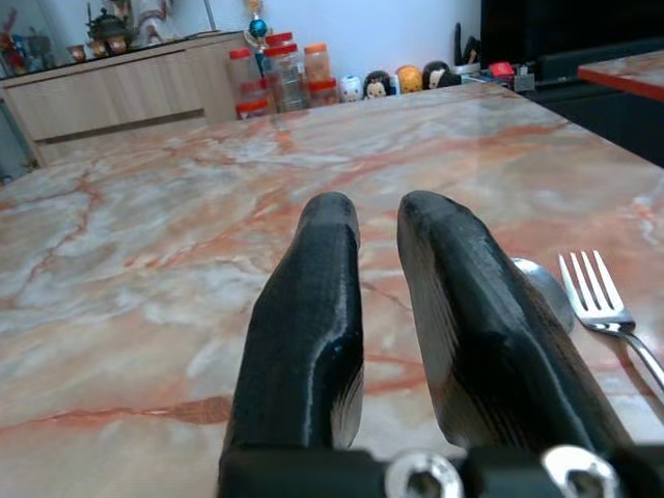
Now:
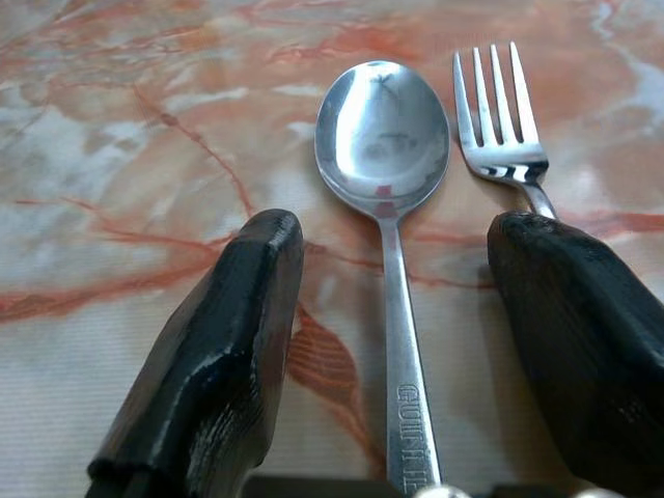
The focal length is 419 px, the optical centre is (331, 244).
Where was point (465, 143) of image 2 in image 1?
[575, 308]
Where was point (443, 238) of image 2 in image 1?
hidden
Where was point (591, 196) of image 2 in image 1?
out of view
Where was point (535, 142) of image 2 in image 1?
[622, 309]
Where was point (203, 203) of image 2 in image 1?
[415, 340]
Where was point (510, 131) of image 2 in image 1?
[604, 302]
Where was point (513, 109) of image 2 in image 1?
[603, 288]
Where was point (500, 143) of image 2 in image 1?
[599, 309]
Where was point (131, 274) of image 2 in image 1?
[384, 379]
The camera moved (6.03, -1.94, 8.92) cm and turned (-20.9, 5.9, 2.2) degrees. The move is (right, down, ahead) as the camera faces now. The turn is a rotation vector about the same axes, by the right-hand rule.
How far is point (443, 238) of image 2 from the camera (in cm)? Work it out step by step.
Same point in image 1: hidden, so can't triangulate
Depth by eye ≈ 10.9 cm
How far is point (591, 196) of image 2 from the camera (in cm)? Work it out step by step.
Same point in image 1: out of view, so can't triangulate
Depth by eye ≈ 11.1 cm
